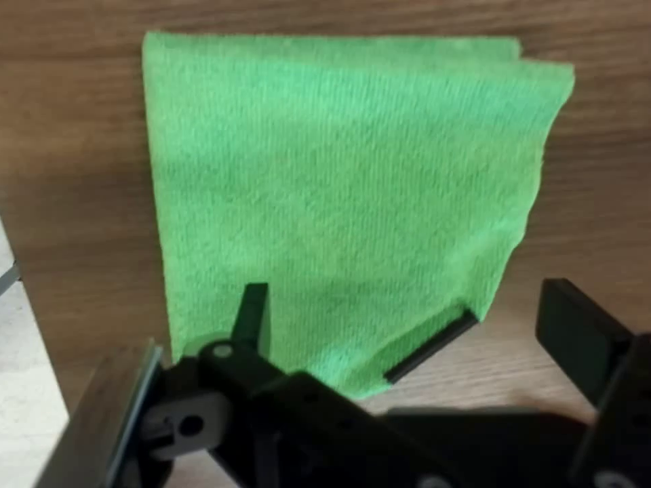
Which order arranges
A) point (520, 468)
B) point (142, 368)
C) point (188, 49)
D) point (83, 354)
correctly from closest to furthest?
point (520, 468), point (142, 368), point (188, 49), point (83, 354)

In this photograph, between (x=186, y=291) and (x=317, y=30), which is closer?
(x=317, y=30)

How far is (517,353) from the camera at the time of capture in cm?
25.4

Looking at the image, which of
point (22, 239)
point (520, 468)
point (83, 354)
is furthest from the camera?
point (83, 354)

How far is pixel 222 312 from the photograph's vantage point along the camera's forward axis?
0.218 meters

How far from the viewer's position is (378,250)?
0.699 ft

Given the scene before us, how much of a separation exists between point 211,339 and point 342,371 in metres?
0.063

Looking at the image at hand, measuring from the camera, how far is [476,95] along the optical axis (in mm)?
188

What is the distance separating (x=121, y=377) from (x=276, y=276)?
11.5cm

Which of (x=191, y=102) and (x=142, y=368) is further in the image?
(x=191, y=102)

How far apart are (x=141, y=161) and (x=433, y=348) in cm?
15.3

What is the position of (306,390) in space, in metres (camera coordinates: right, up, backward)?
(-0.004, -0.027, -0.092)

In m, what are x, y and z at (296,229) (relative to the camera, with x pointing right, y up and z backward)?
(-0.012, 0.006, -0.206)

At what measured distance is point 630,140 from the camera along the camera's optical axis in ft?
0.703

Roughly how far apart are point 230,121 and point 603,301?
19.7 cm

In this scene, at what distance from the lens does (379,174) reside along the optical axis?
7.86 inches

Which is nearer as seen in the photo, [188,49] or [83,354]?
[188,49]

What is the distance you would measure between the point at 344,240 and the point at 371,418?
0.421ft

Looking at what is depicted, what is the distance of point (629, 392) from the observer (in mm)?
92

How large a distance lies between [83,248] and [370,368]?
139mm

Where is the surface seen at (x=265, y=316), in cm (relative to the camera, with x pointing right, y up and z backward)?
(-1.7, -2.0, -13.8)

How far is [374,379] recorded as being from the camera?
240 millimetres

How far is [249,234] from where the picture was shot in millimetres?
205
